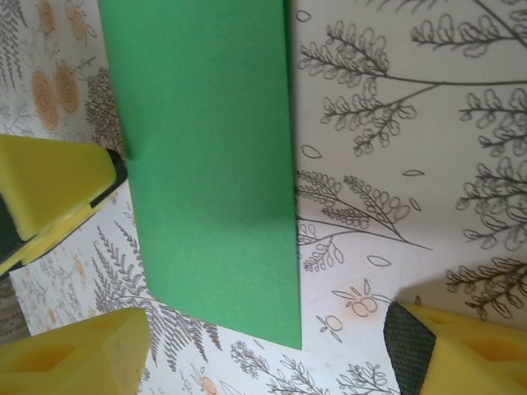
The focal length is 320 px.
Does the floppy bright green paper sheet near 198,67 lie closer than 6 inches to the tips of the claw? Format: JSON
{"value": true}
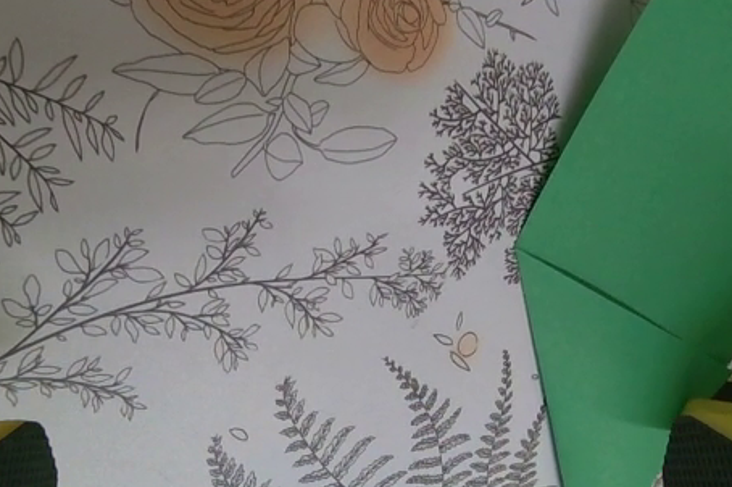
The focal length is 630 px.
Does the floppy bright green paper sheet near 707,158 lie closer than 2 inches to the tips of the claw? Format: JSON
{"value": false}
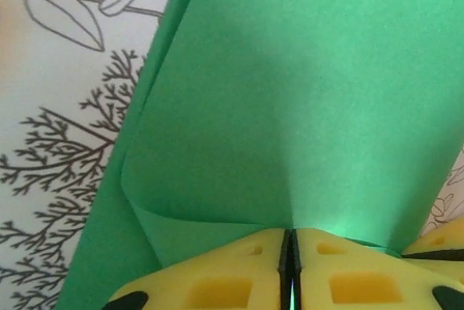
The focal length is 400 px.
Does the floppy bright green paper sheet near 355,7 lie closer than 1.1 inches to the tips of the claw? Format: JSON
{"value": false}
